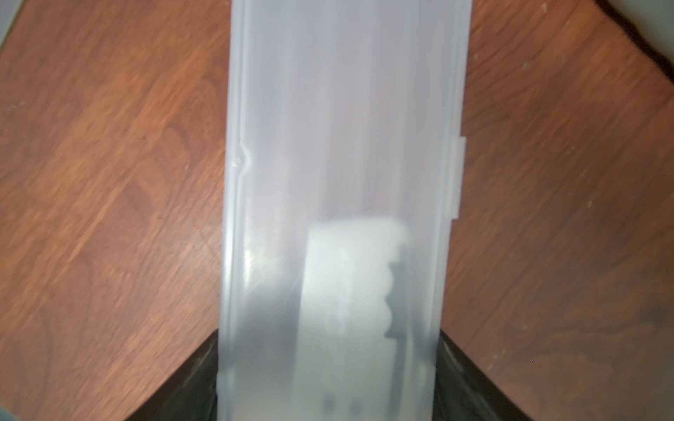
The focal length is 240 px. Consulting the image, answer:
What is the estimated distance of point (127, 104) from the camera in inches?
3.60

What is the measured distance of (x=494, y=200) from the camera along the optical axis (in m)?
0.093

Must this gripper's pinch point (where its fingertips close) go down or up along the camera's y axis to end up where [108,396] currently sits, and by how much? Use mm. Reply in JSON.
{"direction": "down", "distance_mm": 22}

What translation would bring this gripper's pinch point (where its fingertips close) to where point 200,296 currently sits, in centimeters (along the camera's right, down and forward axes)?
(-5.3, -1.8, 0.0)

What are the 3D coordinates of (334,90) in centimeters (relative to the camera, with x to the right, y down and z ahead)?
(0.1, -4.2, 8.9)

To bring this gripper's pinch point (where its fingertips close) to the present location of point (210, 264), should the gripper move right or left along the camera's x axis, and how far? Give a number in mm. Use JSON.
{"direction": "left", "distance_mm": 49}

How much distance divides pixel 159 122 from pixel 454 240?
0.404 feet

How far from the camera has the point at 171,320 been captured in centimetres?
9.6

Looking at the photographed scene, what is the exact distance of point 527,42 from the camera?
0.088 meters

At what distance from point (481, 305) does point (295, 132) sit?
0.097m

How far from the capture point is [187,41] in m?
0.090

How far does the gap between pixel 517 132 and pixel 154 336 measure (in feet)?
0.536

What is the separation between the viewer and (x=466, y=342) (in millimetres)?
95

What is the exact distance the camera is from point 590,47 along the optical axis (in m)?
0.088

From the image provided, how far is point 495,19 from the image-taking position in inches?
3.46

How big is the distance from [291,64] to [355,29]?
1.06 inches

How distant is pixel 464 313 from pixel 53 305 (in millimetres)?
167

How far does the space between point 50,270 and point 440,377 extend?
15.8 cm

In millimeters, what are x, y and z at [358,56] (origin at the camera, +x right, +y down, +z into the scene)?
(11, -53, 88)

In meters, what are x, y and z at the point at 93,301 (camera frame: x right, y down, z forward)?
(-0.097, 0.035, 0.096)

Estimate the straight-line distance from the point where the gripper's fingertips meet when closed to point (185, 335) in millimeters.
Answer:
60

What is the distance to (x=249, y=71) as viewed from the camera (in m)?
0.087
